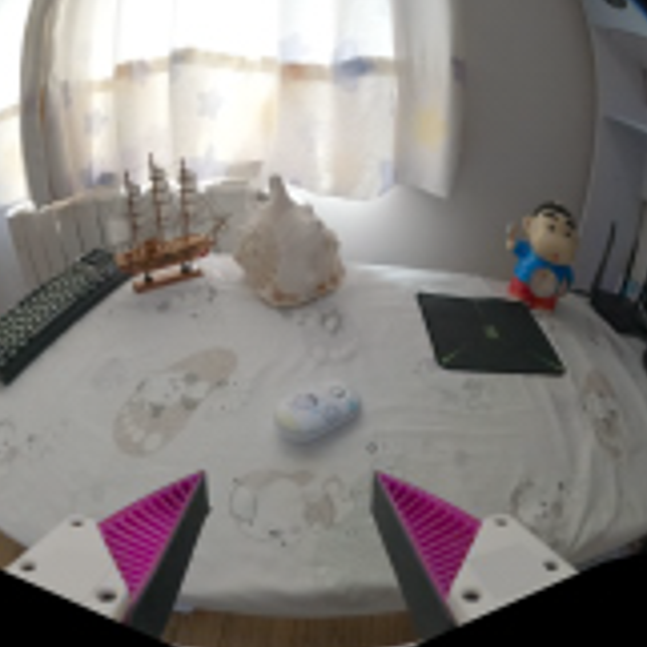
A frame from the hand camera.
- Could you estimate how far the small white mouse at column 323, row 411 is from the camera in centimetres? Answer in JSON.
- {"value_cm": 36.5}
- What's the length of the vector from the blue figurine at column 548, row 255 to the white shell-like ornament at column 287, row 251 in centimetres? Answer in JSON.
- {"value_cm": 48.2}
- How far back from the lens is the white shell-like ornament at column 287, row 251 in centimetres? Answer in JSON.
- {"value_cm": 53.2}
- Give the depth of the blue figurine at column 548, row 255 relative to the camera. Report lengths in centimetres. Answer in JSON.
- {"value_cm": 55.4}
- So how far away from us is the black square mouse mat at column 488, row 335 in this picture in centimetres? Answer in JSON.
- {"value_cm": 54.5}
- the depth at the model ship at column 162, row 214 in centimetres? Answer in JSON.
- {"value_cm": 51.9}
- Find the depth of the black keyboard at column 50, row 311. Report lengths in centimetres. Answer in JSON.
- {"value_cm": 43.2}
